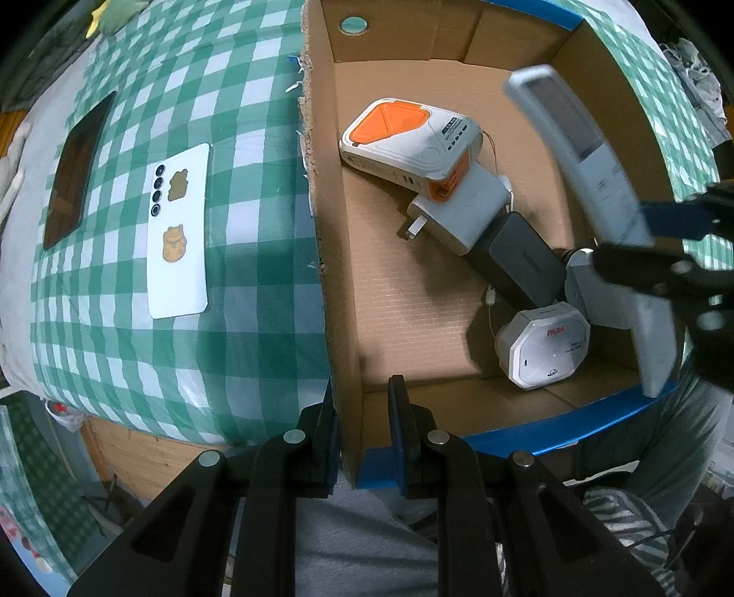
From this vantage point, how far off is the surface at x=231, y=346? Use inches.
8.1 inches

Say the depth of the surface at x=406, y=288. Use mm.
199 millimetres

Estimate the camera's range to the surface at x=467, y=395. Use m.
0.175 metres

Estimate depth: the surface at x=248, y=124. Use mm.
195 millimetres

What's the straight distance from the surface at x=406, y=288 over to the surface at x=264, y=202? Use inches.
5.1 inches

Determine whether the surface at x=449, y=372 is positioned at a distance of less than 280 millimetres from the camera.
yes

